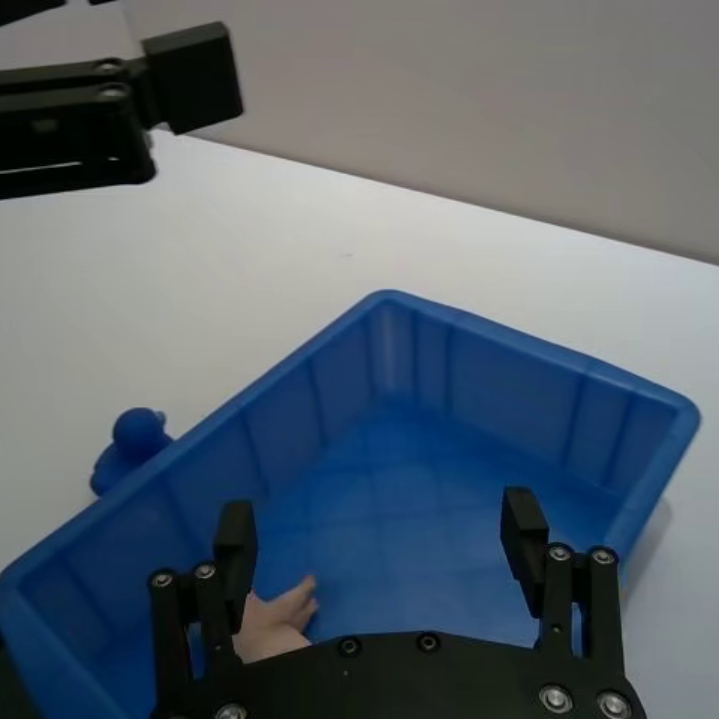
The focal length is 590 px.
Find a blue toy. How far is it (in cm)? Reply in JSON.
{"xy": [135, 436], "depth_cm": 31.6}
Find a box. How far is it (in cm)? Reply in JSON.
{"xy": [528, 361], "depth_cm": 29.3}
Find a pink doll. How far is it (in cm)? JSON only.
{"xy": [279, 610], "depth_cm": 23.7}
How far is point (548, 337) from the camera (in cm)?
41.1
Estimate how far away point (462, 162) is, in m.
0.561
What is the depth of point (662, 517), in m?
0.298
